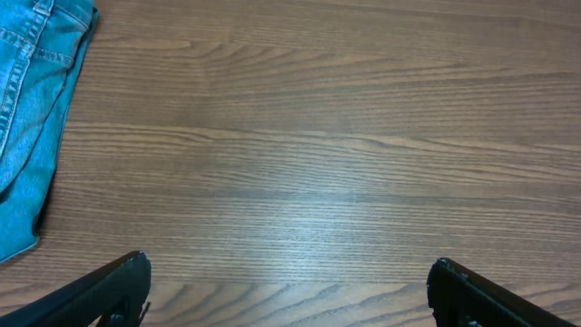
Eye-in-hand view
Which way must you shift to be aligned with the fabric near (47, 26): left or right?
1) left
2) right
1
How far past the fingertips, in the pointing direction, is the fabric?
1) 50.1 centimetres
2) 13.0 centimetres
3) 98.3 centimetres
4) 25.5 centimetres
4
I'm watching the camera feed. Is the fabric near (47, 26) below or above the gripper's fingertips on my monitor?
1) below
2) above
2
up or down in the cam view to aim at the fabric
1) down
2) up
2
